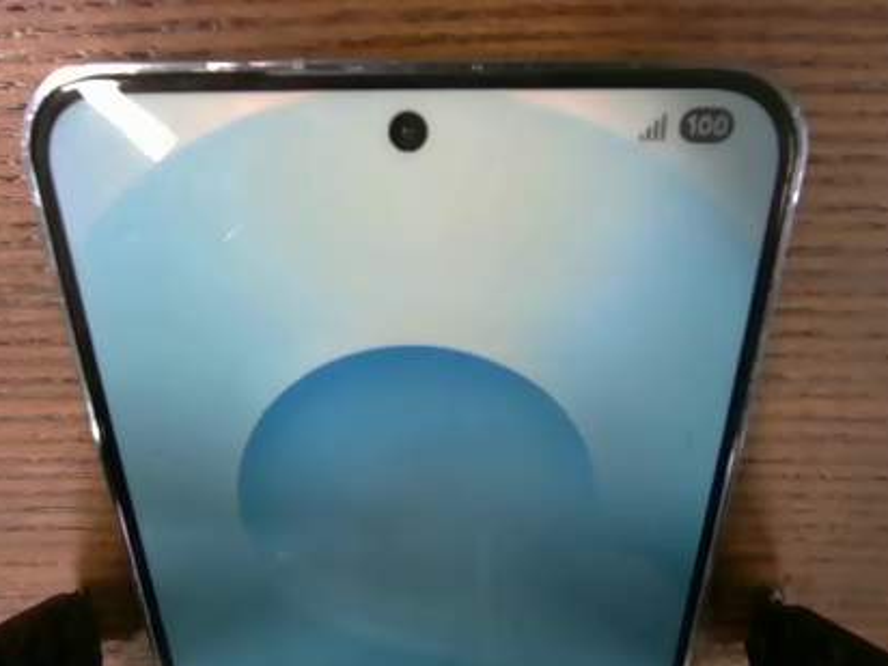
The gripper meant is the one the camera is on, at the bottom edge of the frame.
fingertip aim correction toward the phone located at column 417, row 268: 0.1 centimeters left, 5.2 centimeters up
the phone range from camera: 6.9 centimeters
